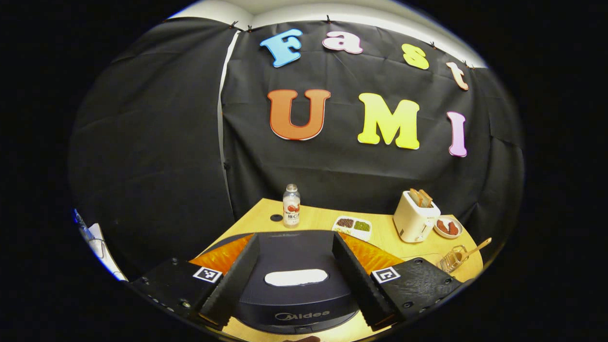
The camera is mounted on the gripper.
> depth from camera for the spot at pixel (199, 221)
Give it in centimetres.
Approx. 70.1cm.
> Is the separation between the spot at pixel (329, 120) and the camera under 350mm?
No.
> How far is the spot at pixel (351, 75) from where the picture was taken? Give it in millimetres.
Approx. 575mm.
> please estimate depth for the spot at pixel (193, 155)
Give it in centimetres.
Approx. 63.1cm.
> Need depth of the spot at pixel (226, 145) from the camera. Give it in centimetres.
Approx. 77.8cm.
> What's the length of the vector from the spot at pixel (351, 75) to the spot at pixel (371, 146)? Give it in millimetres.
Approx. 404mm.
